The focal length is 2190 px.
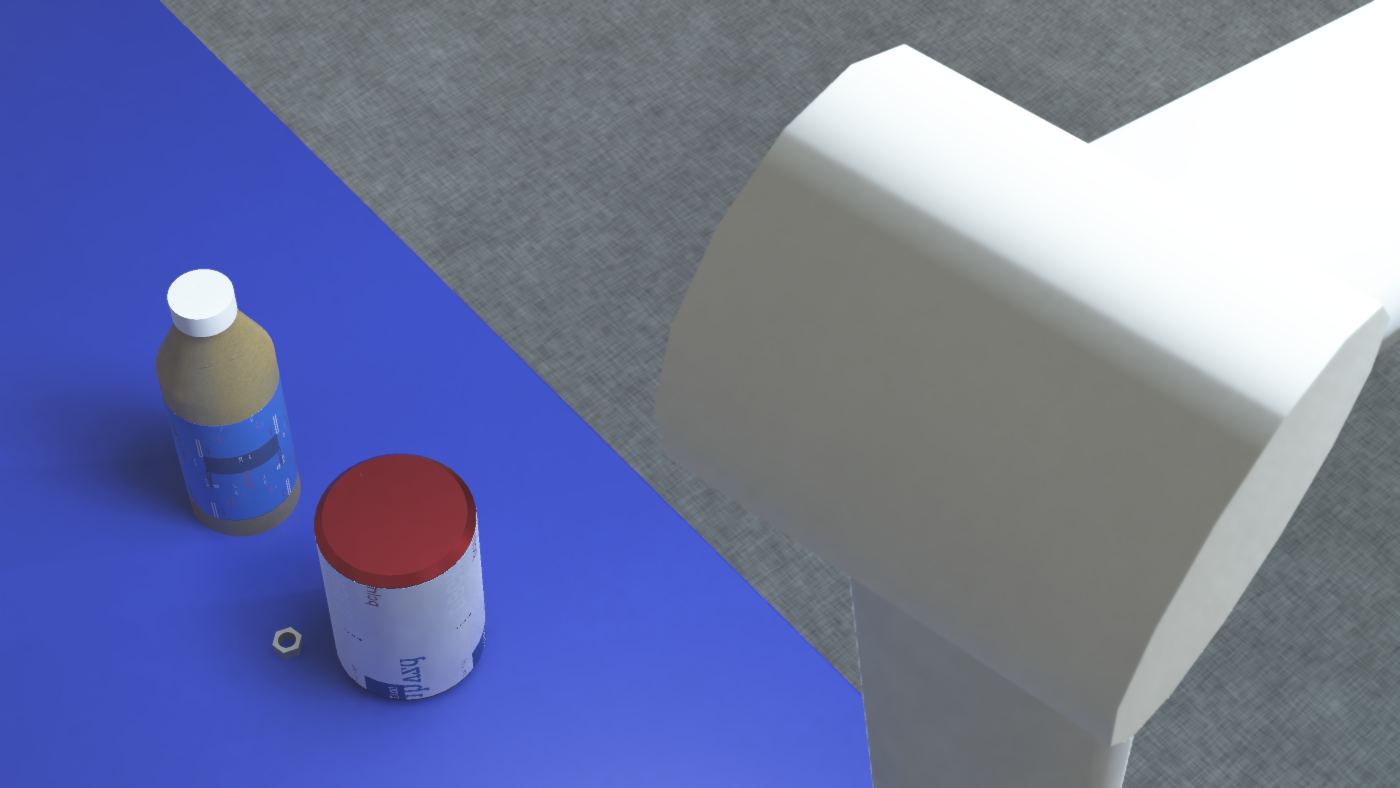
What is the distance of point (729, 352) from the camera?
0.40 m

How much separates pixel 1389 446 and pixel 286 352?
1.46 m

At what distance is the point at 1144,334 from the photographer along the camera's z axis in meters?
0.37

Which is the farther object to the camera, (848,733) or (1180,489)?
(848,733)

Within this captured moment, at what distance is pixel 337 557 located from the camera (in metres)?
0.98

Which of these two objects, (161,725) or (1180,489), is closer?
(1180,489)

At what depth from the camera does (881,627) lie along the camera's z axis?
1.555 feet

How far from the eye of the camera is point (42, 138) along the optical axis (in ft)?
4.20

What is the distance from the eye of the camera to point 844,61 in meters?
2.62

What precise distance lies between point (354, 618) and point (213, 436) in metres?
0.12

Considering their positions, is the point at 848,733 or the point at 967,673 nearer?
the point at 967,673

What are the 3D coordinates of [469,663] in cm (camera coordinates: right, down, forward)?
(-11.2, 13.1, 106.4)

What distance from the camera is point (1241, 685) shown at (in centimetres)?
211.9

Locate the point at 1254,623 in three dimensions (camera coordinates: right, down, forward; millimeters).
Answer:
(547, 227, 2162)

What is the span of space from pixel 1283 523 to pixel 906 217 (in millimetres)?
113

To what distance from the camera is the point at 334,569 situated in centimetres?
98.5

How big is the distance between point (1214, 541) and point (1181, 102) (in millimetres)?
134
